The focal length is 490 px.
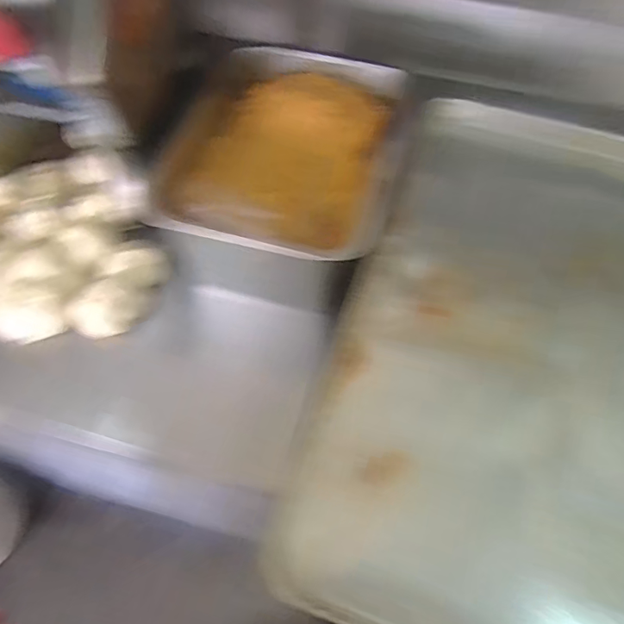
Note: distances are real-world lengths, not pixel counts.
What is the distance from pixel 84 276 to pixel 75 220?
0.305 feet

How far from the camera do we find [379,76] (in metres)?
0.64

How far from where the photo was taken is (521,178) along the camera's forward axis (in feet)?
1.95

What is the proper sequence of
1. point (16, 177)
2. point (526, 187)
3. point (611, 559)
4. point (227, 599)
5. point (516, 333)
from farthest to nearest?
1. point (227, 599)
2. point (16, 177)
3. point (526, 187)
4. point (516, 333)
5. point (611, 559)

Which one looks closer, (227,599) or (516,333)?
(516,333)

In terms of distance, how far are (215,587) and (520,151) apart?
1.14 metres

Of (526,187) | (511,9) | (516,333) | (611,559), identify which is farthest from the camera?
(511,9)

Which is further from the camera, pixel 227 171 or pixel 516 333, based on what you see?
pixel 227 171

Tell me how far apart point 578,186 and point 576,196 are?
12 mm

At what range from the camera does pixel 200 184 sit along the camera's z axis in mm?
591

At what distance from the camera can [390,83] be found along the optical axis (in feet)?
2.09

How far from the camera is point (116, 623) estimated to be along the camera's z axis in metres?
1.13

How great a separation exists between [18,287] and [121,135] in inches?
9.20

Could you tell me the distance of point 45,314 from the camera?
612mm

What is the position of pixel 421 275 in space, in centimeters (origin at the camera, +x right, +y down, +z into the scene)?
(11.5, -3.9, 51.7)

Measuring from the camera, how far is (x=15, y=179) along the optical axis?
2.294 ft

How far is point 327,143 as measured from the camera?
25.24 inches

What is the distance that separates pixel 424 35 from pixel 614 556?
809 mm

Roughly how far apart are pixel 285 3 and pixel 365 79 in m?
0.32

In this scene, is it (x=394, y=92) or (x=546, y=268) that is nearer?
(x=546, y=268)

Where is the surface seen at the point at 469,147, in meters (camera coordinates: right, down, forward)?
(0.196, -0.205, 0.608)

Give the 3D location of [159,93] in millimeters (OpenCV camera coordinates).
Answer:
(-197, -281, 628)

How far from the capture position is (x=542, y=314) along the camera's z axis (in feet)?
1.64
